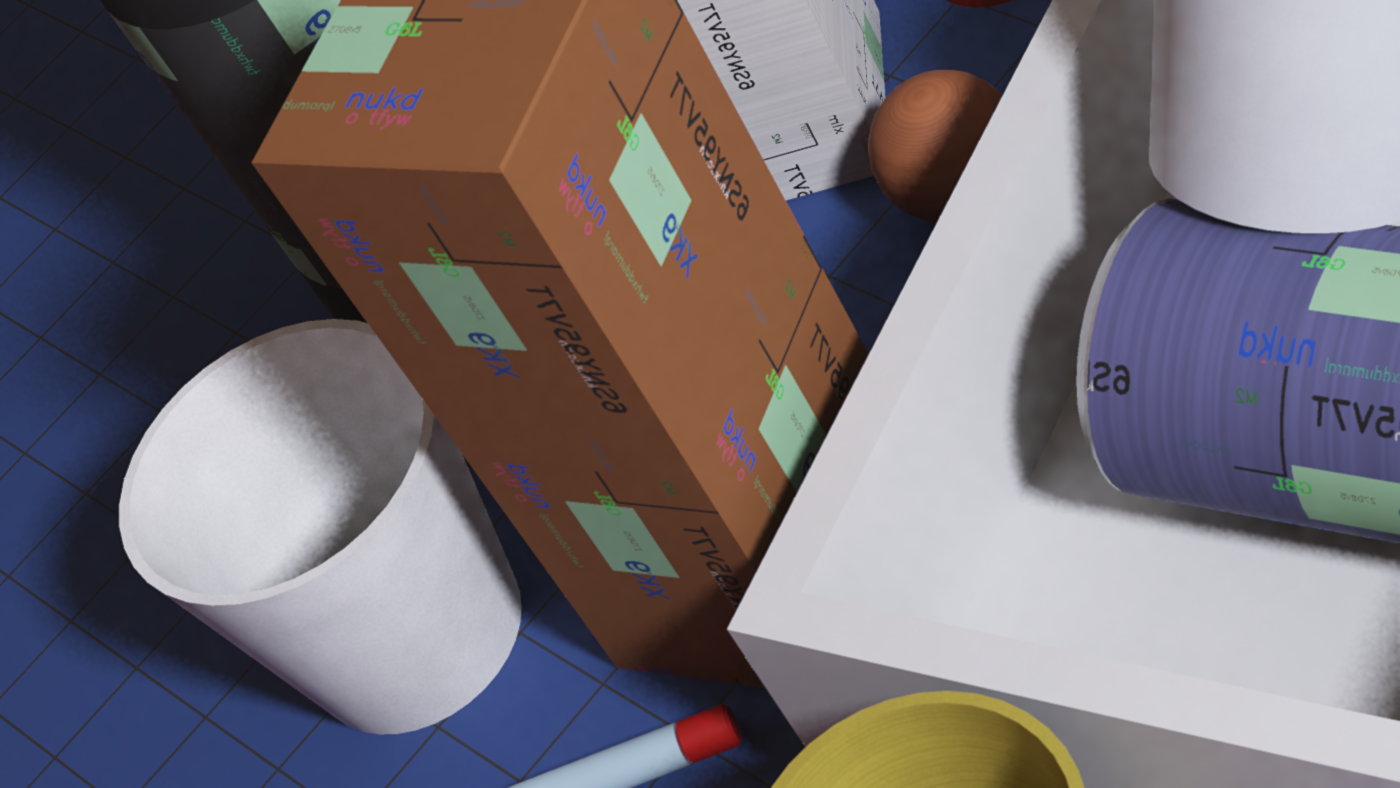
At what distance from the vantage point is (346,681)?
80.7 centimetres

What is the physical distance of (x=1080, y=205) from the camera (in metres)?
0.806

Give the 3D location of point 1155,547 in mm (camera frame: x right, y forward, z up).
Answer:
(114, 776, -39)

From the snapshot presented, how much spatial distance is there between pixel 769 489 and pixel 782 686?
0.050m

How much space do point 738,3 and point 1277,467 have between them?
0.216 meters

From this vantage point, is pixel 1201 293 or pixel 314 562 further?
pixel 314 562

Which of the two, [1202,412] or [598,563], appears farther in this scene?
[598,563]

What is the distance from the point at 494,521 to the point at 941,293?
0.572ft

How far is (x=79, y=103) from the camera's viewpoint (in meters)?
1.064

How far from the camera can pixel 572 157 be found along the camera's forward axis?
2.175ft

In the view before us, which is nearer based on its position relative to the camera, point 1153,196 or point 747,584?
point 747,584

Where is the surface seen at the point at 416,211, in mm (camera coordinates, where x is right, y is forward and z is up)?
(-61, 665, 39)

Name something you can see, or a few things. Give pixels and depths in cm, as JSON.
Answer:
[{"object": "box", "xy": [579, 291], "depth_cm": 66.9}, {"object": "cup", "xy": [296, 498], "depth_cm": 85.2}]

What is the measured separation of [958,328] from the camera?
29.95 inches

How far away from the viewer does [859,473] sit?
73.1 cm

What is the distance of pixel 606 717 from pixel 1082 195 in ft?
0.607

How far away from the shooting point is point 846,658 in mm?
701

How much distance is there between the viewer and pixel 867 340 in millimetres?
860
